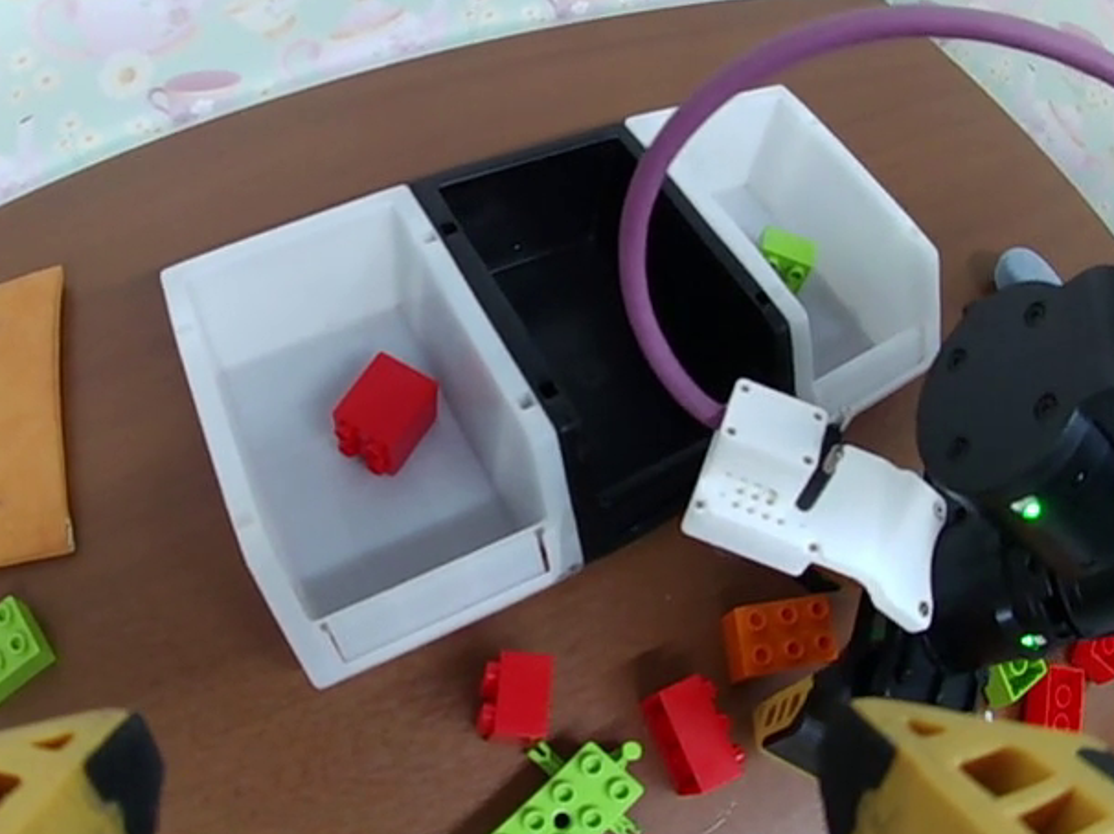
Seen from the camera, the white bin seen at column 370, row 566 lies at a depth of 336 mm.
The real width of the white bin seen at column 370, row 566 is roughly 121 mm.
